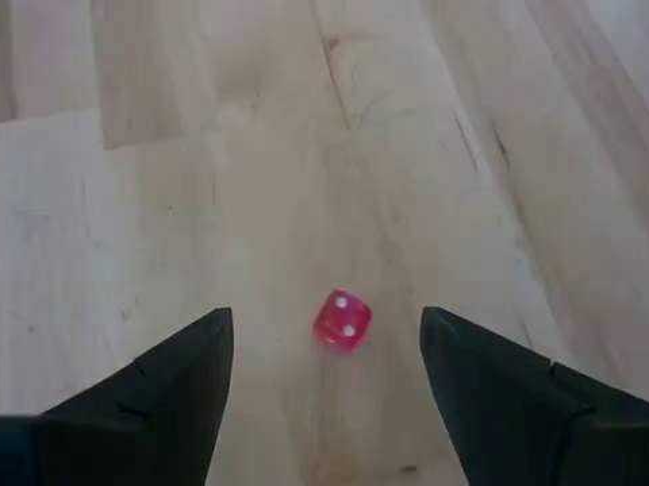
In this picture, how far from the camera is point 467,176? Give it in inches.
6.3 inches
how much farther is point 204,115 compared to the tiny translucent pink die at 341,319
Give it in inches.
1.1 inches
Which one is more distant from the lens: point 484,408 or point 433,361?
point 433,361
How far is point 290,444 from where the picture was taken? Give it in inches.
4.9 inches
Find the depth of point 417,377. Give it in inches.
5.2 inches
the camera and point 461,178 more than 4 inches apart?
yes
